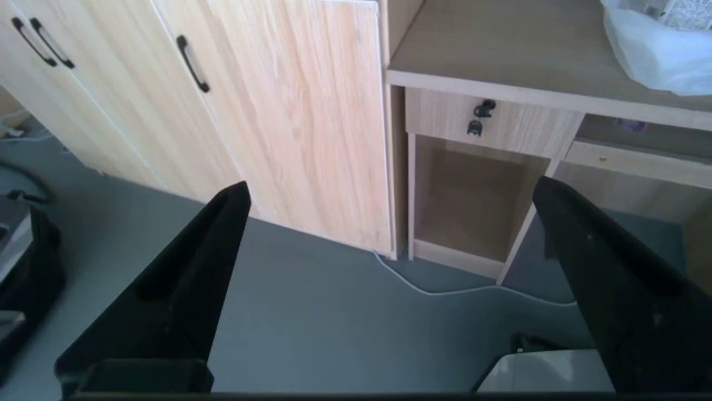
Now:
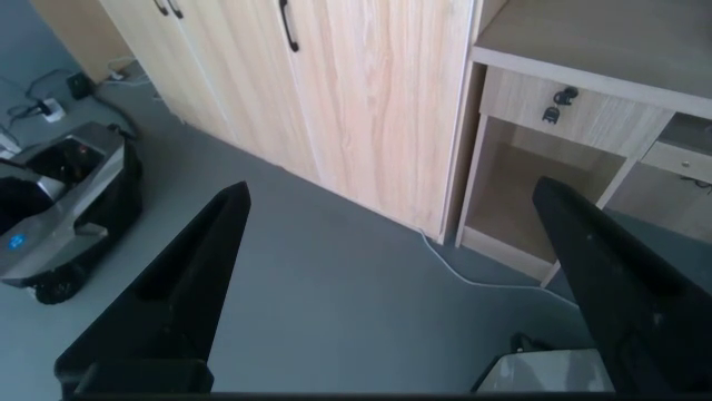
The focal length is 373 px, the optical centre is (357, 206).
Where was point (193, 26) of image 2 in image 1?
[88, 74]
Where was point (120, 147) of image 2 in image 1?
[27, 216]
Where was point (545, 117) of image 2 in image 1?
[470, 130]
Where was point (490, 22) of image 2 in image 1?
[400, 42]
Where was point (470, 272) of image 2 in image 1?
[427, 283]
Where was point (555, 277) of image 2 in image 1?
[509, 274]
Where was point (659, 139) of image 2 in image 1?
[576, 139]
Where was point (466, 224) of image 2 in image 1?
[416, 237]
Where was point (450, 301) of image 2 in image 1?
[412, 317]
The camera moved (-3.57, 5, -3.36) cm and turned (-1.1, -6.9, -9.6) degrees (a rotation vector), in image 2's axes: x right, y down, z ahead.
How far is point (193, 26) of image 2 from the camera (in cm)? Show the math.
Same point in image 1: (88, 74)
Lens distortion: small
Corrected for the turn = (88, 74) rotated by (1.1, 6.9, 9.6) degrees = (173, 39)
Parallax in x = 173 - 193 = -20 px
Pixels from centre = 173 - 357 = -184 px
Depth = (focal length * move right - pixels from centre * move ahead) / parallax = (373 * (-3.57) - (-184) * (-3.36)) / (-20) = (-1331.61 - 618.24) / (-20) = -1949.85 / (-20) = 97.5 cm
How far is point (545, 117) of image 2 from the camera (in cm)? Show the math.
Same point in image 1: (470, 130)
Lens distortion: small
Corrected for the turn = (470, 130) rotated by (1.1, 6.9, 9.6) degrees = (534, 144)
Parallax in y = 144 - 117 = 27 px
Pixels from centre = 144 - 206 = -62 px
Depth = (focal length * move down - pixels from centre * move ahead) / parallax = (373 * 5 - (-62) * (-3.36)) / 27 = (1865 - 208.32) / 27 = 1656.68 / 27 = 61.4 cm
